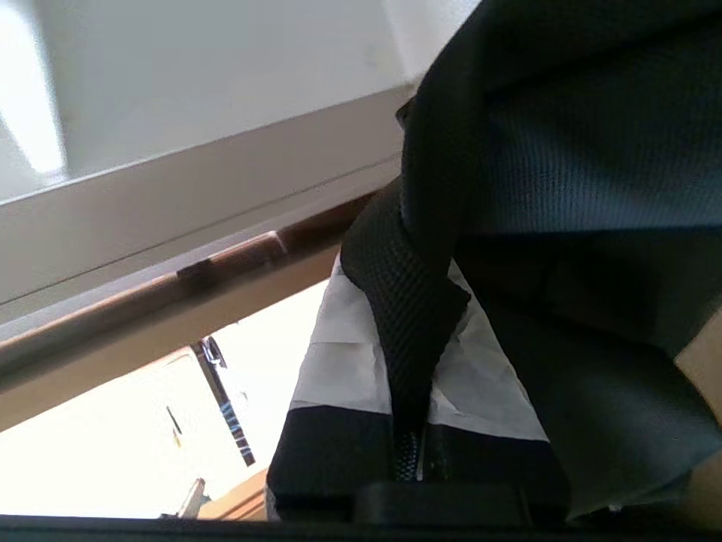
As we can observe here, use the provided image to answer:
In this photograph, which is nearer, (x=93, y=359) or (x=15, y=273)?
(x=15, y=273)

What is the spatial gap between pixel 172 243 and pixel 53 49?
0.210 metres

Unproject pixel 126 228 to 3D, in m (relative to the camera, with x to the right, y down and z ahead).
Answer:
(-0.241, -0.044, 0.489)

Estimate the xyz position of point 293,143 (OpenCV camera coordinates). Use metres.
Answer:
(-0.080, -0.151, 0.571)

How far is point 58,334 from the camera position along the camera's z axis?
1.952 feet

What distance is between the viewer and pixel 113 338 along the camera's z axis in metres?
0.611

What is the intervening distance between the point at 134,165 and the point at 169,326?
0.237m

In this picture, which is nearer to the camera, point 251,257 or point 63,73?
point 63,73

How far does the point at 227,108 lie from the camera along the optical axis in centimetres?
52.0

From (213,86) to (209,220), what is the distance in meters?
0.143

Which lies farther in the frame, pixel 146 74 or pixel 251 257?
pixel 251 257

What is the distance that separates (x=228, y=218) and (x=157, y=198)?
0.078 m

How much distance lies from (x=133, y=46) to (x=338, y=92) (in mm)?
230

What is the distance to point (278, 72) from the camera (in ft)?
1.794

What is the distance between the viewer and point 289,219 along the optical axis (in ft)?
1.960

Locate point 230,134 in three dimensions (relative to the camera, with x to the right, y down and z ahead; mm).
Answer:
(-143, -149, 524)

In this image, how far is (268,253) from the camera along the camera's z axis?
0.728m

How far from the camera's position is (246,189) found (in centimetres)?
55.0

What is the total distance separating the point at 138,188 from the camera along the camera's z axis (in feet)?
1.610

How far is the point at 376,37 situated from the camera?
23.73 inches

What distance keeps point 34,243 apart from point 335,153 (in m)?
0.341
